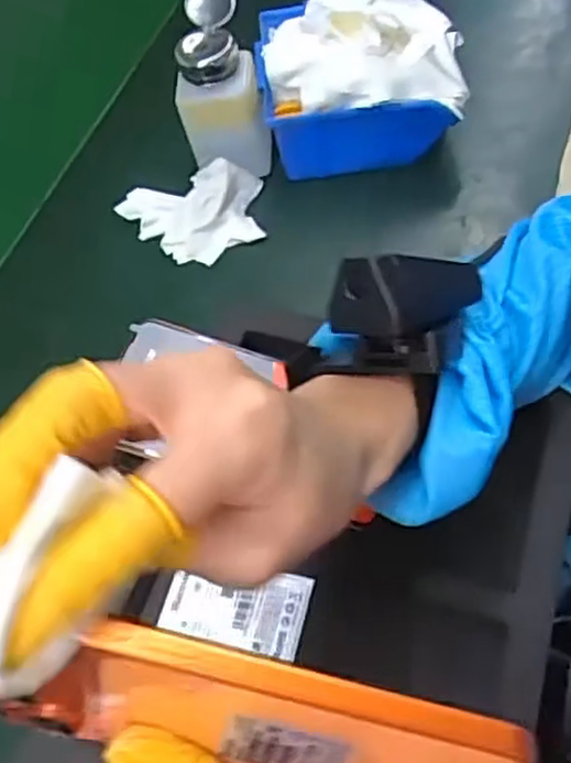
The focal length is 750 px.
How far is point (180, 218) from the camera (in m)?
0.518
